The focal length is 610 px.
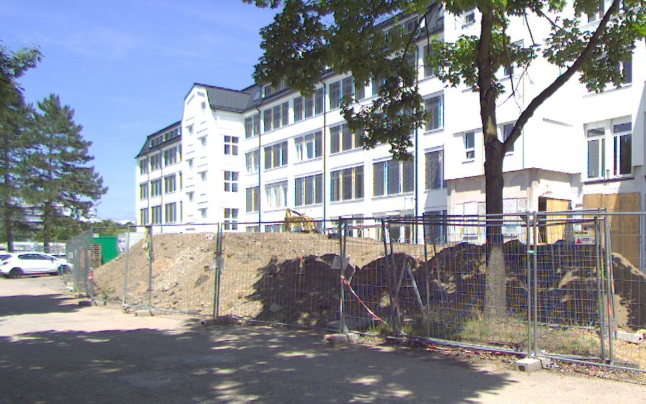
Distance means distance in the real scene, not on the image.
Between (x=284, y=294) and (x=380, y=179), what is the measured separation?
121 ft

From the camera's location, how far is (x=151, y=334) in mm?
10576

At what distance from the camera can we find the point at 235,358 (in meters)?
8.12

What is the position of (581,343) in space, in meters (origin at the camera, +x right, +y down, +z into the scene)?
(3.50, 1.83, 7.71)

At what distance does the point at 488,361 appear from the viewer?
7681 mm

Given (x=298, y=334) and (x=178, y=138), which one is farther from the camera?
(x=178, y=138)

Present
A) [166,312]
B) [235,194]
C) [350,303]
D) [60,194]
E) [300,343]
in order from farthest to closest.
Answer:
[235,194]
[60,194]
[166,312]
[350,303]
[300,343]

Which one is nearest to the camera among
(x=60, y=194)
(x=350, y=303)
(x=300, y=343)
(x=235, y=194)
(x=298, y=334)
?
(x=300, y=343)

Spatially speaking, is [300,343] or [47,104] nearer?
[300,343]

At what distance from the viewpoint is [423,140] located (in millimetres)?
44862

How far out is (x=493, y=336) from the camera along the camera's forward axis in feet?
28.8

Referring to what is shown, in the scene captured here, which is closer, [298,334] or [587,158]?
[298,334]

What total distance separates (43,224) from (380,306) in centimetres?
5976

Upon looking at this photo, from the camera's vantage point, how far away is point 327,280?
1339cm

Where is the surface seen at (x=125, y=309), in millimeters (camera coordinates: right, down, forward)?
(-4412, 2375, 14475)

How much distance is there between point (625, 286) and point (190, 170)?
66.1 meters

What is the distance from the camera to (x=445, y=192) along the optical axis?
37.9 metres

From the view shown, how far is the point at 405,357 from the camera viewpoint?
8.08 m

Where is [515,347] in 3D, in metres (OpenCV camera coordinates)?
(2.61, 1.89, 7.86)

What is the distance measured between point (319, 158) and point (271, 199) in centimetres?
1067

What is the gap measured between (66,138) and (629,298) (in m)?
60.8

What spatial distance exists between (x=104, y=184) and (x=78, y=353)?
61.3 meters

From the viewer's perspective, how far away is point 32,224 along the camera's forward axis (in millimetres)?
70424
